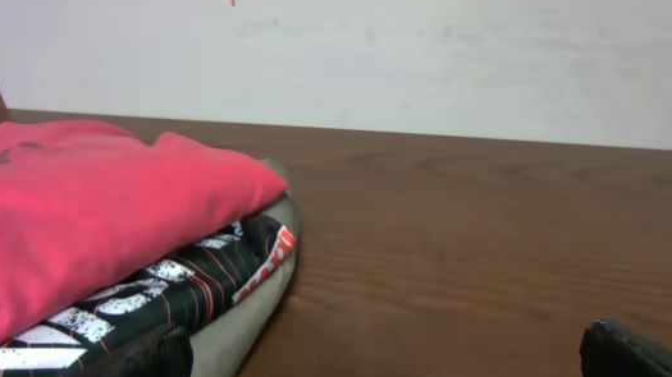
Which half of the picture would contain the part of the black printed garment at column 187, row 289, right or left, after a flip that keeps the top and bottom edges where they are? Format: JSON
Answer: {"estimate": "right"}
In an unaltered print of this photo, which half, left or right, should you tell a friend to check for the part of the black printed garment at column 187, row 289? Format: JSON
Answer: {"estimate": "left"}
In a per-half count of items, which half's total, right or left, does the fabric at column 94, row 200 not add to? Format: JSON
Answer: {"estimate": "right"}
